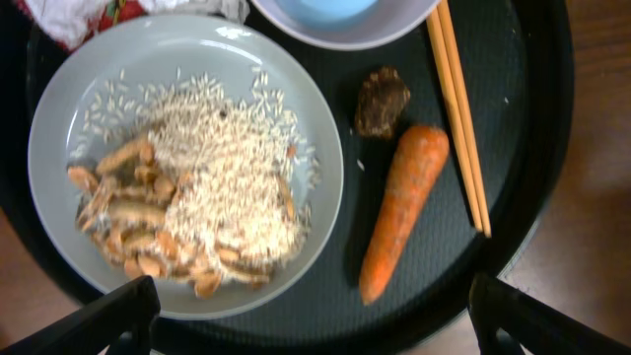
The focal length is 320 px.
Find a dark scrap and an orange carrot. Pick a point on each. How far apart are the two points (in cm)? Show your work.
Dark scrap: at (381, 102), depth ~ 19.5 cm
Orange carrot: at (403, 206), depth ~ 20.2 cm
Gap across the image ~ 6.6 cm
Depth gap = 20.2 - 19.5 = 0.7 cm
Straight-line distance = sqrt(gap across the image**2 + depth gap**2) = sqrt(6.6**2 + 0.7**2) = 6.6 cm
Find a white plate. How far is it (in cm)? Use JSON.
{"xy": [258, 72], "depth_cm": 20.4}
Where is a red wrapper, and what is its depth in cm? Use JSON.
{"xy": [68, 18], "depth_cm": 18.1}
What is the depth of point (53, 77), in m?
0.186
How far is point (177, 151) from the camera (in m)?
0.194
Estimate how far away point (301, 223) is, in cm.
21.6
